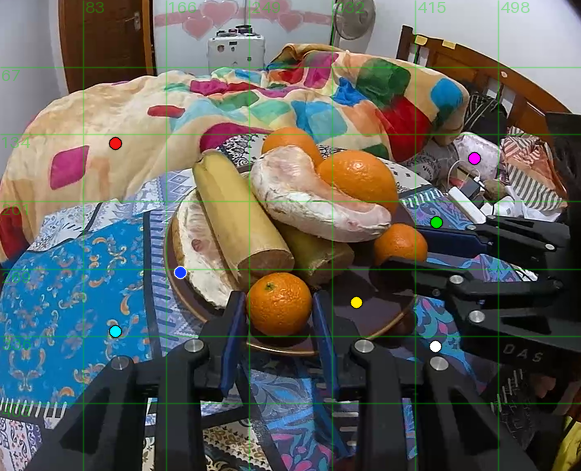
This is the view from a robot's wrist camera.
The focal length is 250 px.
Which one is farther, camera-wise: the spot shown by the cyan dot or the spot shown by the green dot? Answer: The spot shown by the green dot
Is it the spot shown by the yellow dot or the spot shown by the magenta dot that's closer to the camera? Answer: The spot shown by the yellow dot
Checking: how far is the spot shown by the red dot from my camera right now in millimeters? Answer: 342mm
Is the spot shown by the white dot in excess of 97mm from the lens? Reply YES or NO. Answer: YES
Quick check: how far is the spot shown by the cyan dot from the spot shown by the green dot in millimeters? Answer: 294mm
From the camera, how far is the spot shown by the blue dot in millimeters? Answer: 146mm
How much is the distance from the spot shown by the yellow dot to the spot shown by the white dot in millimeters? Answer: 67mm
